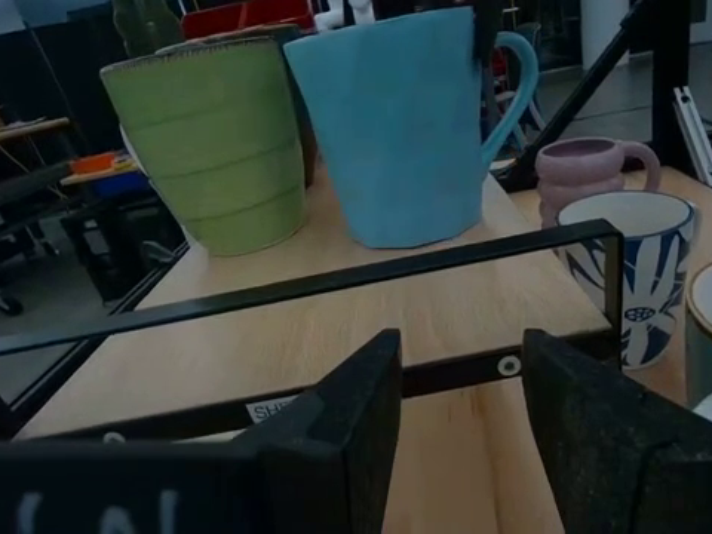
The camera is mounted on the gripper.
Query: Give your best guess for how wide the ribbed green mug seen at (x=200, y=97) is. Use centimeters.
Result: about 7.9 cm
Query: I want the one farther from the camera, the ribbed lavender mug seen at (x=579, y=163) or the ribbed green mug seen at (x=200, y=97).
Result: the ribbed lavender mug
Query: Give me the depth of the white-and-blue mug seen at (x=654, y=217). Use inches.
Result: about 12.6 in
